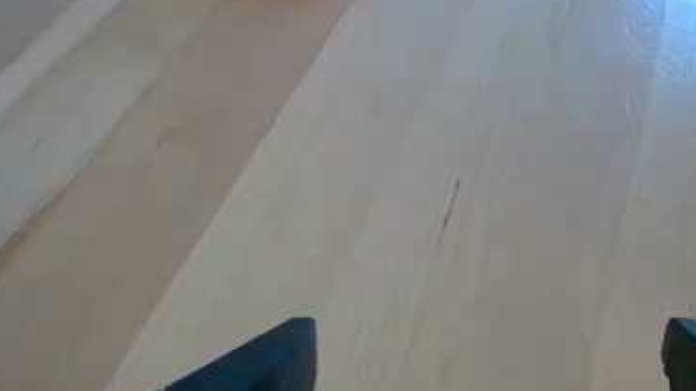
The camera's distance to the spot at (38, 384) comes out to 18 cm.
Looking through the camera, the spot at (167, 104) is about 24 cm away.
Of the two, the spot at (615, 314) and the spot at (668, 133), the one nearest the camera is the spot at (615, 314).
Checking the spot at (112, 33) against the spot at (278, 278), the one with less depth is the spot at (278, 278).
